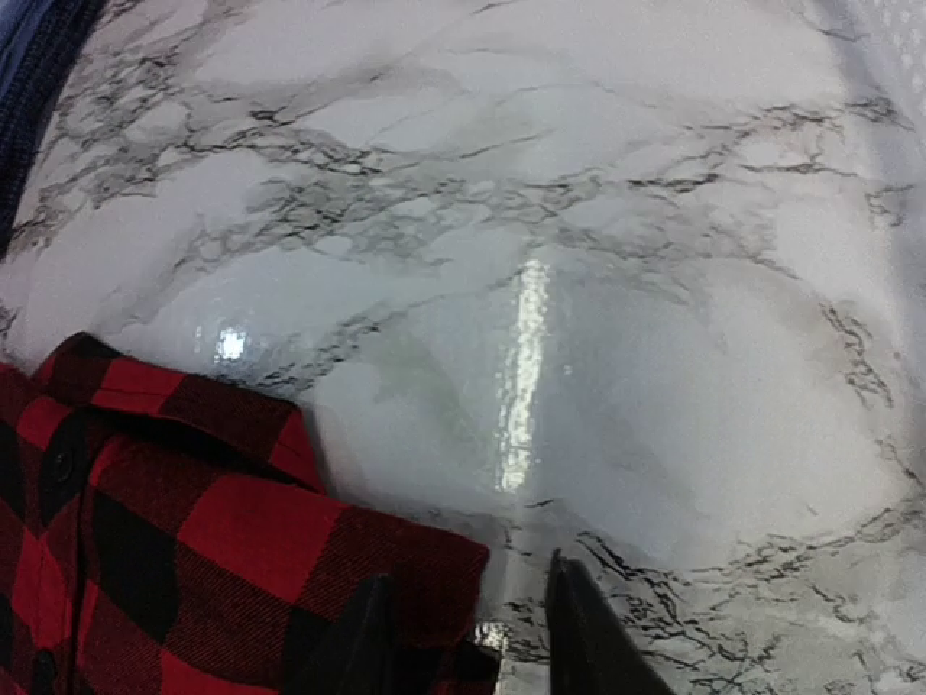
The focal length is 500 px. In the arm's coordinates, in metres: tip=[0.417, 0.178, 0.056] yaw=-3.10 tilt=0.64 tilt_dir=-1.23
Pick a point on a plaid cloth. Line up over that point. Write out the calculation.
Plaid cloth: pixel (181, 558)
Going straight down, the gripper lands at: (462, 587)
Gap right in the picture ≈ -0.076 m
Gap up in the picture ≈ -0.002 m
Picture right, in the arm's axes = (cos(yaw), sin(yaw)) = (cos(-3.10), sin(-3.10)) = (-0.999, -0.042)
Picture up, in the arm's axes = (-sin(yaw), cos(yaw)) = (0.042, -0.999)
Move = gap right × picture right + gap up × picture up = -0.076 × (-0.999, -0.042) + (-0.002) × (0.042, -0.999) = (0.076, 0.005) m
New position = tip + move = (0.417, 0.178) + (0.076, 0.005) = (0.493, 0.183) m
Distance to move = √(0.076² + 0.005²) = 0.076 m
Lined up already (within 0.02 m)? 0.076 ≥ 0.02, so no
